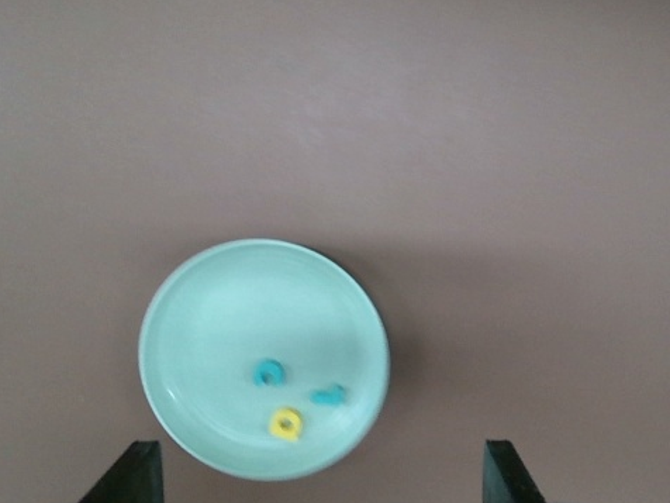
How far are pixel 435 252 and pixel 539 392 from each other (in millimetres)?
150

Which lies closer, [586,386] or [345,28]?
[345,28]

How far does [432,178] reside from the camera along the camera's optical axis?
1.425ft

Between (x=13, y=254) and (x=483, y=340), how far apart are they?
1.303 ft

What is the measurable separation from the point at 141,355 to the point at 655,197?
1.414ft

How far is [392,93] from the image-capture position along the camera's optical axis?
1.398 feet

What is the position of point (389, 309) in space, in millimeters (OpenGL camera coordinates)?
(45, -48, -452)

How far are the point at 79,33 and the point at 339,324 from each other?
0.309m

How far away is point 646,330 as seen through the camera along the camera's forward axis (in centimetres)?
44.4

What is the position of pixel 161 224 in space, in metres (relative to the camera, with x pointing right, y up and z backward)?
(-0.141, 0.022, -0.451)

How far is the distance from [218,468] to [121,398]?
0.345 feet

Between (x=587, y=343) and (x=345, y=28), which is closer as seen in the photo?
(x=345, y=28)

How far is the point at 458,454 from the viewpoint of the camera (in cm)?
46.8

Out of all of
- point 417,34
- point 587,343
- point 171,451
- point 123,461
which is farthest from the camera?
point 171,451

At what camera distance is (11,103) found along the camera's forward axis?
442 millimetres

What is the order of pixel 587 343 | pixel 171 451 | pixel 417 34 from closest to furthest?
1. pixel 417 34
2. pixel 587 343
3. pixel 171 451

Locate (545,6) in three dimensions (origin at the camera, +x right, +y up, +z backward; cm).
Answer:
(16.3, 18.9, -41.0)

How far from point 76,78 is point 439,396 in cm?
39.3

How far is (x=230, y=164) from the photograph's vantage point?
441 mm

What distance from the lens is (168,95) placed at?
435 mm

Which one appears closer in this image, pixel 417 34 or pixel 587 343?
pixel 417 34

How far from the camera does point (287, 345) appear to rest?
457 mm

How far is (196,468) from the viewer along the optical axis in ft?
1.580
